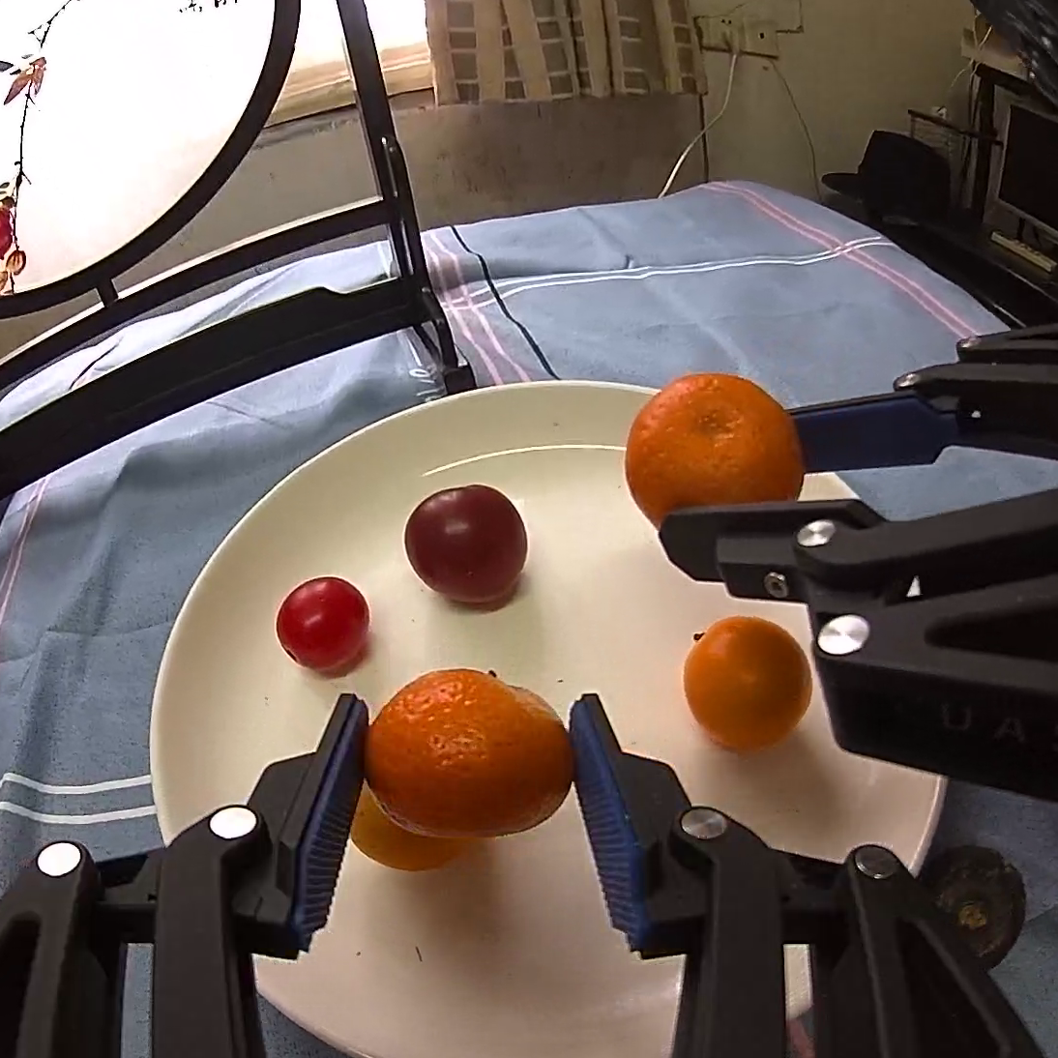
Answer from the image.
[request] If the robot kept only the left half of the image, would the small red fruit at pixel x=323, y=623 still be visible?
[reply] yes
[request] Would a small pan to the left move the small red fruit at pixel x=323, y=623 closer to the edge of the picture?
[reply] no
[request] Compared with the bigger orange at pixel x=713, y=447, which side edge of the frame is the dark plum closer to, left or right?
[reply] left
[request] To set a block down between the bigger orange at pixel x=713, y=447 and the dark plum in the image, which side of the dark plum should it go on, left or right?
[reply] right
[request] If a depth image from this camera shows near things brighter, would the bigger orange at pixel x=713, y=447 appear darker than the dark plum?
[reply] no
[request] Judging sizes from this photo as if everything were the same distance away, would you overestimate or underestimate the size of the bigger orange at pixel x=713, y=447 relative to the dark plum?
[reply] overestimate
